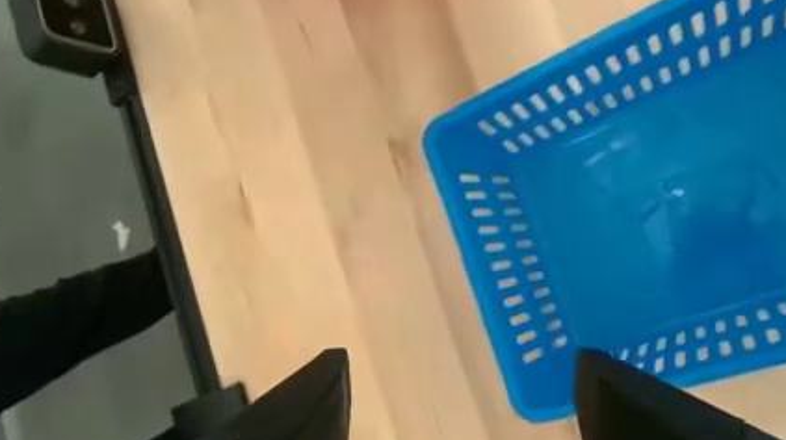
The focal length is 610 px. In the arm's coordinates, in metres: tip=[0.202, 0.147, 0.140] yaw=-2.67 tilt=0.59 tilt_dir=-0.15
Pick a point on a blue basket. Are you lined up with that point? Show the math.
Blue basket: at (734, 173)
Where the gripper would land: (622, 305)
Gap right in the picture ≈ 0.041 m
Gap up in the picture ≈ 0.051 m
Picture right, in the arm's axes = (cos(yaw), sin(yaw)) = (cos(-2.67), sin(-2.67)) = (-0.891, -0.454)
Picture up, in the arm's axes = (-sin(yaw), cos(yaw)) = (0.454, -0.891)
Move = gap right × picture right + gap up × picture up = 0.041 × (-0.891, -0.454) + 0.051 × (0.454, -0.891) = (-0.013, -0.064) m
New position = tip + move = (0.202, 0.147) + (-0.013, -0.064) = (0.189, 0.083) m
Length of the move = √((-0.013)² + (-0.064)²) = 0.065 m
Lined up (within 0.02 m)? 0.065 ≥ 0.02, so no
